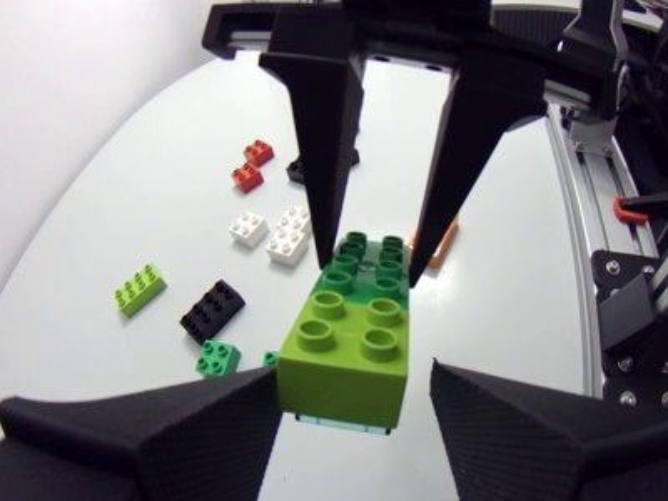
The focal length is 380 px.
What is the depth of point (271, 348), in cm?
33.6
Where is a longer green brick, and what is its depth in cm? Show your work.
Position in the image: (343, 358)
Endpoints: (282, 348), (406, 366)
Size in pixels = √((406 - 282)² + (366 - 348)²) = 125 px
Actual size ≈ 3.1 cm
Distance from the camera = focal length · actual size / size in pixels = 380 · 3.1 / 125 = 9.4 cm
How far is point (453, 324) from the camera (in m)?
0.322
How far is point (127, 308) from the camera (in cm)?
37.3
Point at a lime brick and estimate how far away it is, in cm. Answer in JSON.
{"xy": [146, 284], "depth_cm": 38.3}
